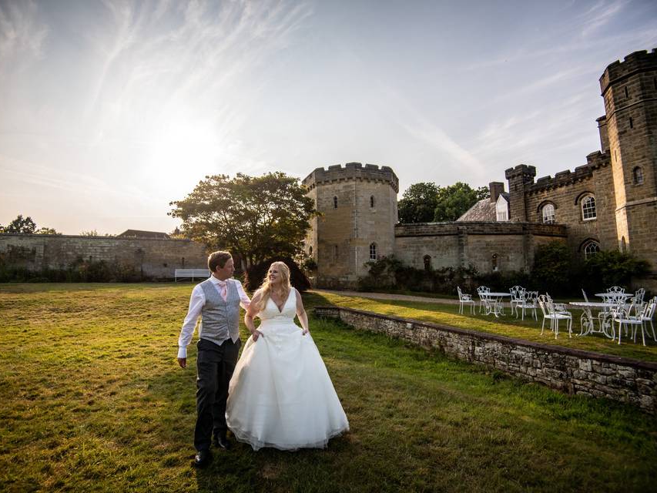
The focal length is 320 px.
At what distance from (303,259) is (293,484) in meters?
22.2

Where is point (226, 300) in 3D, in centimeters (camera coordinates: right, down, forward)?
(-122, 64, 367)

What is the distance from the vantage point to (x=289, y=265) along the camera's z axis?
16739 mm

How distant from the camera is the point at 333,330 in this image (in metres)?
10.6

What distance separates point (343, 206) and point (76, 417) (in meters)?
21.0

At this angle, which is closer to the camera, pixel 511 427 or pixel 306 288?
pixel 511 427

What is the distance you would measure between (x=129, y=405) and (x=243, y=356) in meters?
2.14

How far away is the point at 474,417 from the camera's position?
4.43 meters

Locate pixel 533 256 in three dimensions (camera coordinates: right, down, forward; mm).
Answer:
(14474, 746, 23167)

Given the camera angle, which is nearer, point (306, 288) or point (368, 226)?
point (306, 288)

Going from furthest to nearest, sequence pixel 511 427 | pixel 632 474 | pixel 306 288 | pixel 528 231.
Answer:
pixel 528 231
pixel 306 288
pixel 511 427
pixel 632 474

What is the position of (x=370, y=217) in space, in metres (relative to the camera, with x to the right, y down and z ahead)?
(3.10, -2.15, 23.68)

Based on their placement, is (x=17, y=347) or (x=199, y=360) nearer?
(x=199, y=360)

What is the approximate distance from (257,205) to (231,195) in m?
1.61

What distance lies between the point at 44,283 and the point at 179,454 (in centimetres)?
2332

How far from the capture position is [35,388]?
15.6ft

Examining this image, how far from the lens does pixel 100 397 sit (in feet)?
15.1

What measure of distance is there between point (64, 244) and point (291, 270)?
67.1ft

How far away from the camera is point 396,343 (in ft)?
29.5

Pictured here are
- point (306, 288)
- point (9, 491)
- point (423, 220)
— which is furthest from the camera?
point (423, 220)

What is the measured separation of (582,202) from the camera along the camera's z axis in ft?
78.4

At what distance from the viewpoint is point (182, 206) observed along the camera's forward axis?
675 inches

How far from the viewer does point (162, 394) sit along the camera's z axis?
15.8 ft
